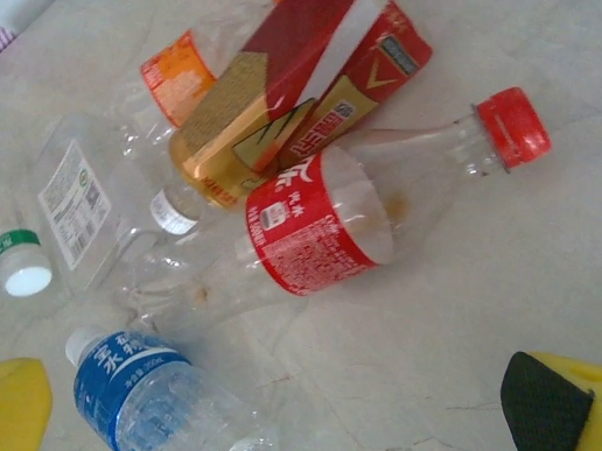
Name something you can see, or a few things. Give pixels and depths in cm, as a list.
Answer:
- red-label bottle (368,218): 20.4 cm

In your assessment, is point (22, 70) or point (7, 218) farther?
point (22, 70)

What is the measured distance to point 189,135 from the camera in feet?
0.798

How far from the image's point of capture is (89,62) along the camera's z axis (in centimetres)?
43.0

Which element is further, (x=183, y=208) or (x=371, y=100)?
(x=183, y=208)

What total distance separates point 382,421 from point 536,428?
15.9 cm

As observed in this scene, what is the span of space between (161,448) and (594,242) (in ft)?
0.784

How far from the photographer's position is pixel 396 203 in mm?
244

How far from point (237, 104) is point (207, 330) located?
0.507 ft

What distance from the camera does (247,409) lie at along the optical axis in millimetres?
274

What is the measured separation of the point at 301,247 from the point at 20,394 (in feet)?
0.438

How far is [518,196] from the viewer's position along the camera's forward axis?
213mm

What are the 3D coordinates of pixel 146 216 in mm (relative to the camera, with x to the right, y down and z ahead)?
(-99, -6, 288)

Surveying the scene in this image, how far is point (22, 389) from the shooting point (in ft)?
0.272

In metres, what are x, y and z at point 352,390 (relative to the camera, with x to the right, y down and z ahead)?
(0.027, 0.086, 0.244)

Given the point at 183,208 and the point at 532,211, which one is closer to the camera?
the point at 532,211

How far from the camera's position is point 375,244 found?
205 millimetres

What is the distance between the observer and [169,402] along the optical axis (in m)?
0.267
